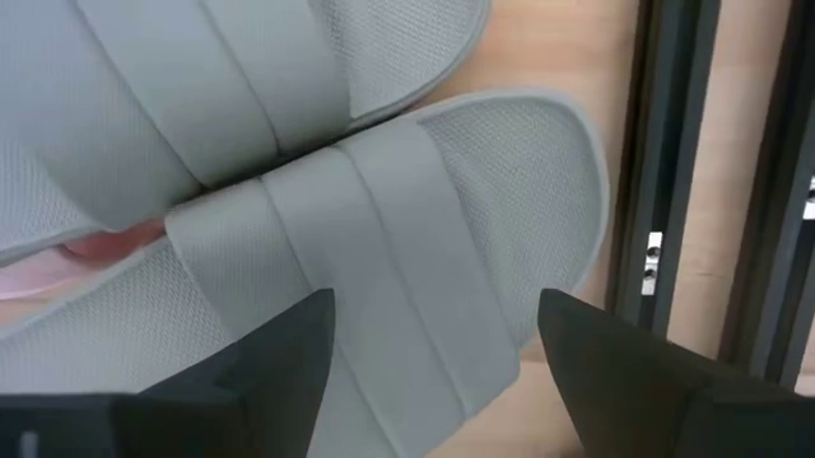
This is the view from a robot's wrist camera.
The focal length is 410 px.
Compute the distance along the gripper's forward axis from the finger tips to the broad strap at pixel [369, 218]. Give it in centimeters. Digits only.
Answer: 1.9
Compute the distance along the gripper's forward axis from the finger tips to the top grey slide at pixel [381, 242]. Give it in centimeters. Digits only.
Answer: 1.9
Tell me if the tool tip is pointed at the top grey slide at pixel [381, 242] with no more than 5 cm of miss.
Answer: Yes
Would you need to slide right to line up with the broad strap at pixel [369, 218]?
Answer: No
